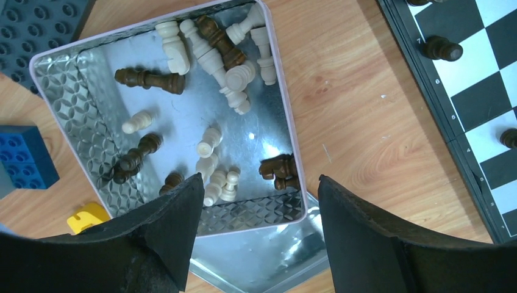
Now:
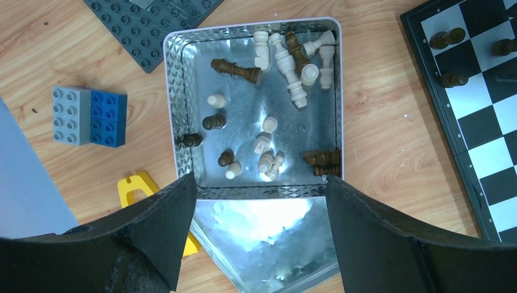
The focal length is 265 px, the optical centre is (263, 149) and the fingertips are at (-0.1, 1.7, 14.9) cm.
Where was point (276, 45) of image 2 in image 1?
[191, 38]
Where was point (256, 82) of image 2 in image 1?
[177, 91]
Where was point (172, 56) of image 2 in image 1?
[58, 80]
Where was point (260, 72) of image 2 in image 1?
[180, 78]
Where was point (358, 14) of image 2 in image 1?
out of view
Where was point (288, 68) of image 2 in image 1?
[214, 68]
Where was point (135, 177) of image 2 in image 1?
[82, 213]
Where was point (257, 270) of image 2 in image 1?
[242, 273]
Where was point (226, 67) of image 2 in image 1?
[134, 79]
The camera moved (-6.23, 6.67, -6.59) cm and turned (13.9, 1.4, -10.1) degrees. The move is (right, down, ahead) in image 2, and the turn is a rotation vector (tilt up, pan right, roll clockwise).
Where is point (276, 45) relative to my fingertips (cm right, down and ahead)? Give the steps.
In image 1: (191, 38)
Lens distortion: small
Without the rotation = (191, 38) rotated by (-13.9, -1.4, 10.1) degrees = (203, 97)
Shift in x = 203 - 276 = -73 px
Pixels from centre = 203 - 263 = -60 px
Depth = (focal length · move right - pixels from centre · move ahead) / shift = (265 · (-6.23) - (-60) · (-6.59)) / (-73) = (-1650.95 - 395.4) / (-73) = -2046.35 / (-73) = 28.0 cm
Right of the camera = (x - centre x) · depth / focal length = (276 - 263) · 28.0 / 265 = 1.4 cm
Down from the camera = (y - centre y) · depth / focal length = (45 - 149) · 28.0 / 265 = -11.0 cm
Offset = (right, down, depth) - fingertips = (1.4, -11.0, 28.0) - (-0.1, 1.7, 14.9) = (1.5, -12.7, 13.1) cm
Would closing now pinch that exact spot? no
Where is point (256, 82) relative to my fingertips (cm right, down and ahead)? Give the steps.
In image 1: (177, 91)
Lens distortion: small
Without the rotation = (177, 91) rotated by (-13.9, -1.4, 10.1) degrees = (178, 141)
Shift in x = 178 - 256 = -78 px
Pixels from centre = 178 - 263 = -85 px
Depth = (focal length · move right - pixels from centre · move ahead) / shift = (265 · (-6.23) - (-85) · (-6.59)) / (-78) = (-1650.95 - 560.15) / (-78) = -2211.1 / (-78) = 28.3 cm
Right of the camera = (x - centre x) · depth / focal length = (256 - 263) · 28.3 / 265 = -0.7 cm
Down from the camera = (y - centre y) · depth / focal length = (82 - 149) · 28.3 / 265 = -7.2 cm
Offset = (right, down, depth) - fingertips = (-0.7, -7.2, 28.3) - (-0.1, 1.7, 14.9) = (-0.6, -8.9, 13.4) cm
Would closing now pinch that exact spot? no
